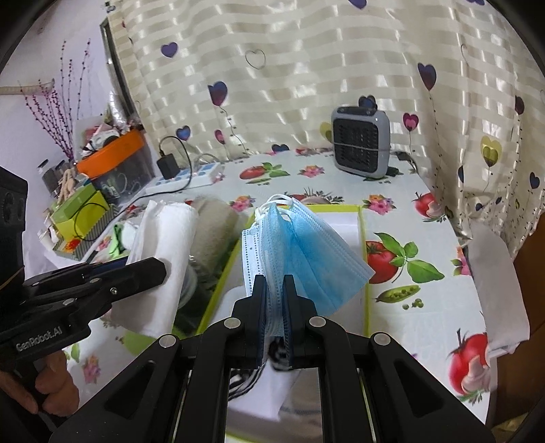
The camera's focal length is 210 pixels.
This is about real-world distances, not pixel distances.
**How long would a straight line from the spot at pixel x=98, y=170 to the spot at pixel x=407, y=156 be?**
35.7 inches

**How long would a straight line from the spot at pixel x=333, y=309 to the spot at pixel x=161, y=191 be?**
22.4 inches

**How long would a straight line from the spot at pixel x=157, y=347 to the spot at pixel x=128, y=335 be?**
9.9 inches

